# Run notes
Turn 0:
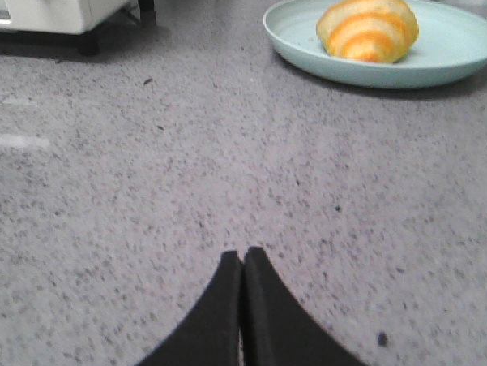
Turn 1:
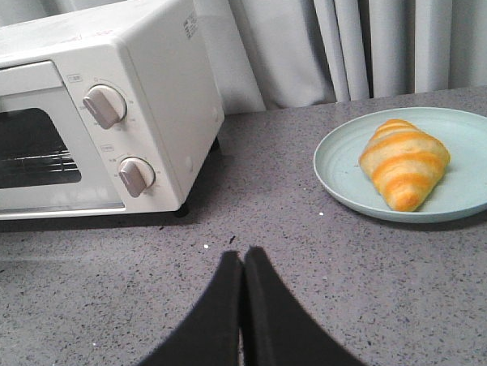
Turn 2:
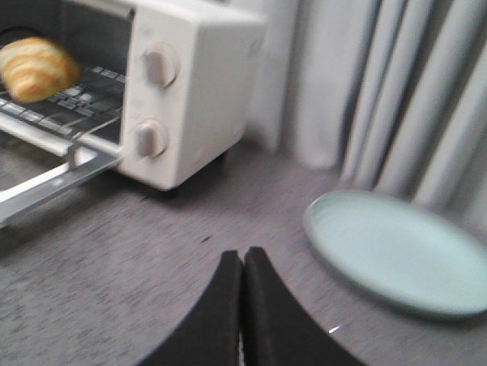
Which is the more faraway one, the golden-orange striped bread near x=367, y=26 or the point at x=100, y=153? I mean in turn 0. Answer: The golden-orange striped bread near x=367, y=26 is deeper.
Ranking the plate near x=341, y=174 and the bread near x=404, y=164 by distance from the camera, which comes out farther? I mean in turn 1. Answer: The plate is the more distant one.
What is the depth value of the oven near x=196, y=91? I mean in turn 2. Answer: Depth: 38.7 cm.
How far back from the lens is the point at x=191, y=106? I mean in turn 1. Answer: That's 45.4 cm.
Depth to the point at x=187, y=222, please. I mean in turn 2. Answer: Approximately 42.4 cm.
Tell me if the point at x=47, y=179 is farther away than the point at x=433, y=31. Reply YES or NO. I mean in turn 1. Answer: NO.
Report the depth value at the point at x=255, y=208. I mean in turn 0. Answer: Close to 20.5 cm.
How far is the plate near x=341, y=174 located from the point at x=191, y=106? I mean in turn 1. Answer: It's about 18.8 cm.
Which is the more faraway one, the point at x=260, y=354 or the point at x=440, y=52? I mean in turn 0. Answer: The point at x=440, y=52 sits farther back.
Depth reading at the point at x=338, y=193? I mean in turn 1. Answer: 41.8 cm.
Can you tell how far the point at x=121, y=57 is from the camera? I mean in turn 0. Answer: 35.8 cm, roughly.
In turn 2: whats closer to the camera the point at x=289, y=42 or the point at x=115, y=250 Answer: It's the point at x=115, y=250.
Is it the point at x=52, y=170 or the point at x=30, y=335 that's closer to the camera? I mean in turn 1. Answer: It looks like the point at x=30, y=335 is nearer.
